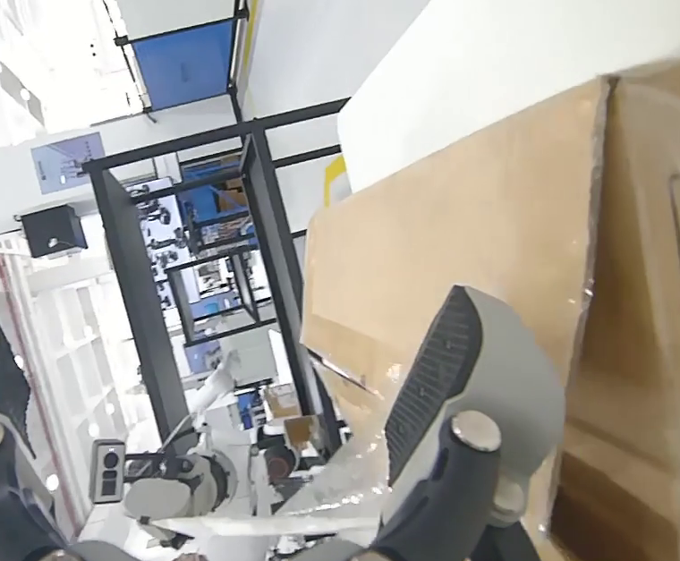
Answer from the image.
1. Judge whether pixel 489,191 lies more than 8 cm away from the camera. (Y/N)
Y.
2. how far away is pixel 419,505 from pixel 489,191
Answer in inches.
Close to 4.6 in.
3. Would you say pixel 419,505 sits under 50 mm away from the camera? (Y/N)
N.
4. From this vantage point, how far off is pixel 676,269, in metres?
0.125 m, roughly.
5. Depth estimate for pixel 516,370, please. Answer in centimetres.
It's roughly 9.2 cm from the lens.
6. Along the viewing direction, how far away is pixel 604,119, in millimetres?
About 120 mm.
